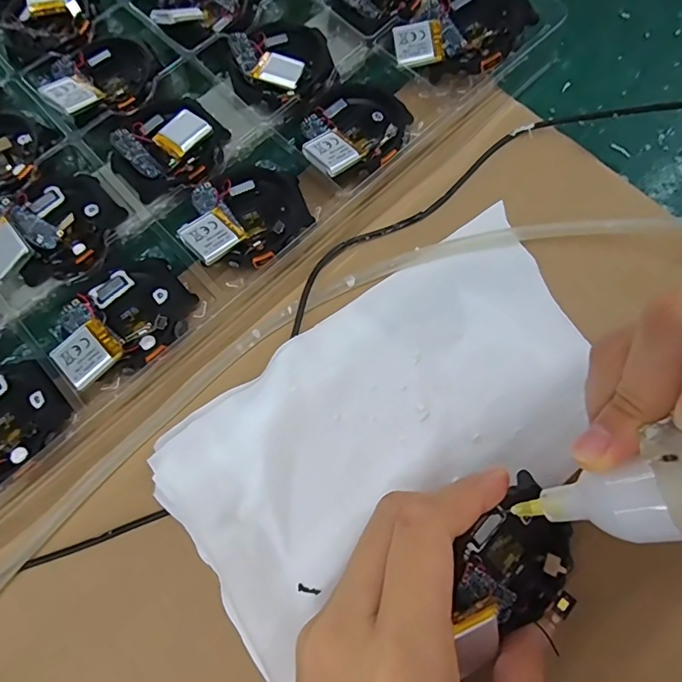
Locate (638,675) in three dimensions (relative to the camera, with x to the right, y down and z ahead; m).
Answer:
(0.115, 0.129, 0.182)

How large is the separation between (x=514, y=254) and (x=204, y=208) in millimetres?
144

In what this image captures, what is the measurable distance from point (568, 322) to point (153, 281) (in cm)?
18.7

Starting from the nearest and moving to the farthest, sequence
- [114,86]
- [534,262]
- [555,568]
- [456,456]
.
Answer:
[555,568] → [456,456] → [534,262] → [114,86]

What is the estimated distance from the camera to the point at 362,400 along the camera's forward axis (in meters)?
0.20

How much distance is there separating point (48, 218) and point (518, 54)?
0.24m

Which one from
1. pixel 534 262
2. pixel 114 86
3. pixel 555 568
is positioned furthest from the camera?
pixel 114 86

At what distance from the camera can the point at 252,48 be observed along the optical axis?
243mm

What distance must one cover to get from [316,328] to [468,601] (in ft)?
0.38

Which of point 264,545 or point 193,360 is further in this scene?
point 193,360

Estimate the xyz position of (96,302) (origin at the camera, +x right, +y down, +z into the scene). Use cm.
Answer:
(-10.8, -1.7, 20.8)

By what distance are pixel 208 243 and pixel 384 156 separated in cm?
9.2

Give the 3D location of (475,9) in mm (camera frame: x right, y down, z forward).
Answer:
(68, -169, 240)

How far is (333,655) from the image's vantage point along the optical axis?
128 millimetres

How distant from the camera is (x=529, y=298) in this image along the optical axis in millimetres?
214

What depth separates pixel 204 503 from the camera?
0.18 metres

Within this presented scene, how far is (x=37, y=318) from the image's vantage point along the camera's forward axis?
0.21m

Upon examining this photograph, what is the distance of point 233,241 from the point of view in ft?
0.68

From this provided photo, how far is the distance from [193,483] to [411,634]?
9.9 centimetres

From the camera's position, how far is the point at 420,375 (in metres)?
0.20

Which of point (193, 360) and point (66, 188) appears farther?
point (66, 188)

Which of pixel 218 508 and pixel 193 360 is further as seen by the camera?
pixel 193 360

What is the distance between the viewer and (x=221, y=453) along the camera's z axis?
19.0 centimetres
